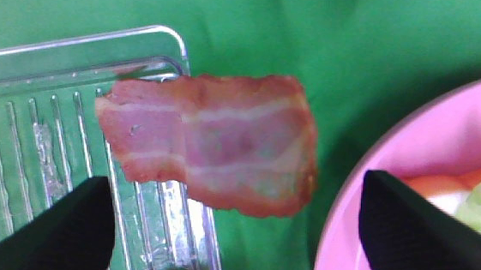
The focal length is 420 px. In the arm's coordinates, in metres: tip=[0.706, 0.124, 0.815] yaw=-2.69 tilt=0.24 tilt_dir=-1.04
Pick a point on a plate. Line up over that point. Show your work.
Plate: pixel (457, 134)
Going straight down, the gripper lands at: (233, 193)
Gap right in the image ~ 0.101 m
Gap up in the image ~ 0.005 m
Image right, in the arm's axes = (cos(yaw), sin(yaw)) = (cos(-2.69), sin(-2.69)) = (-0.900, -0.436)
Image up, in the arm's axes = (-sin(yaw), cos(yaw)) = (0.436, -0.900)
Move = gap right * image right + gap up * image up = 0.101 * (-0.900, -0.436) + 0.005 * (0.436, -0.900) = (-0.089, -0.049) m
Target = tip + move = (0.706, 0.124) + (-0.089, -0.049) = (0.617, 0.075) m
Distance to move = sqrt((-0.089)**2 + (-0.049)**2) = 0.102 m
Already lined up (within 0.02 m)? 0.102 >= 0.02, so no
